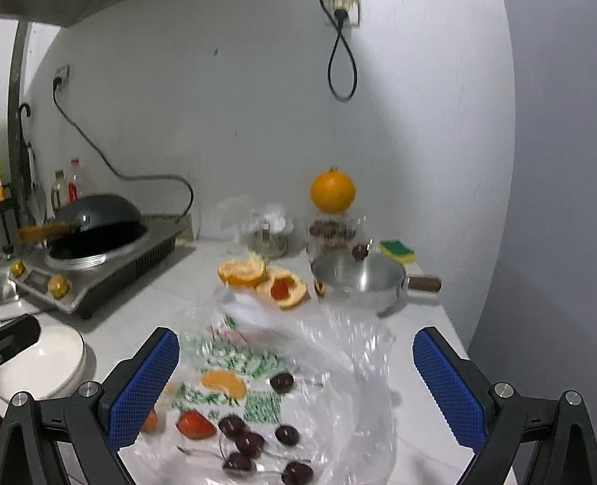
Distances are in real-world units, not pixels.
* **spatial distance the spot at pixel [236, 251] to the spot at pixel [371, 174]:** 0.397 m.
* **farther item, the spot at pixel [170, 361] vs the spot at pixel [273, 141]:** The spot at pixel [273, 141].
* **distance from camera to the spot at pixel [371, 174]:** 0.698 m.
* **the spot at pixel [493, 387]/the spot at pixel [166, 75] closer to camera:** The spot at pixel [493, 387].
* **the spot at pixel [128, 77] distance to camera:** 0.668 m.
